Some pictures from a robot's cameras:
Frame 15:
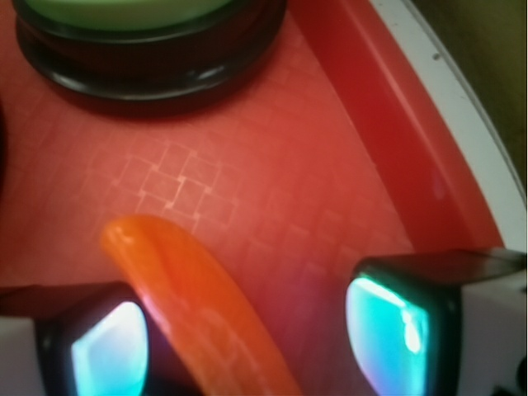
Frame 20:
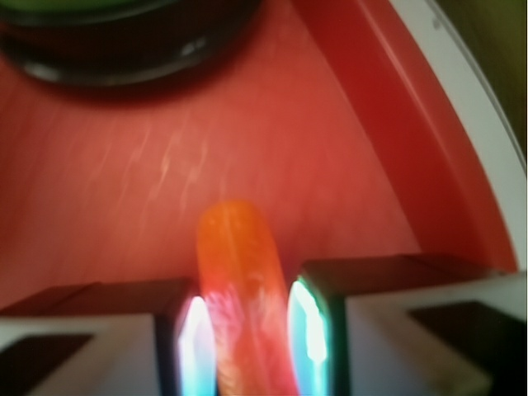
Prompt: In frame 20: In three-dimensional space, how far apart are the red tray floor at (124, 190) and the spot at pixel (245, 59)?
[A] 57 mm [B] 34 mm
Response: A

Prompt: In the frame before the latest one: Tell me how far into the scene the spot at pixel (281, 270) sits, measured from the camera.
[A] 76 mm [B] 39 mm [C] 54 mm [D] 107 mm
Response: A

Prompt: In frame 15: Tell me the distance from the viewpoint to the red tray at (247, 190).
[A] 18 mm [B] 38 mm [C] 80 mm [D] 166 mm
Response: C

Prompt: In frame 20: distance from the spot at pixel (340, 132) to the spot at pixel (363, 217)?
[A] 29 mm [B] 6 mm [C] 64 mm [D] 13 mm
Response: A

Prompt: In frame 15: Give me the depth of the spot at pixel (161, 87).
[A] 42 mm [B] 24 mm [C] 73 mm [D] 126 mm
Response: C

